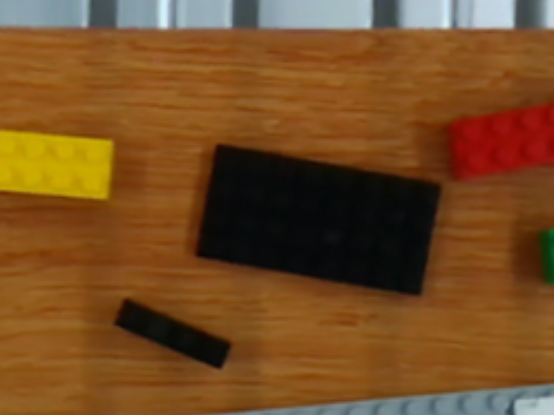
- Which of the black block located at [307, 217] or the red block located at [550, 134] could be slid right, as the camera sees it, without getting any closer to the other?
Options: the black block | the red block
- the red block
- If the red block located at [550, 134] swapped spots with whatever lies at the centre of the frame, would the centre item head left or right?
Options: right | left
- right
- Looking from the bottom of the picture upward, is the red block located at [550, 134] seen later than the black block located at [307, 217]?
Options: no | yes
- yes
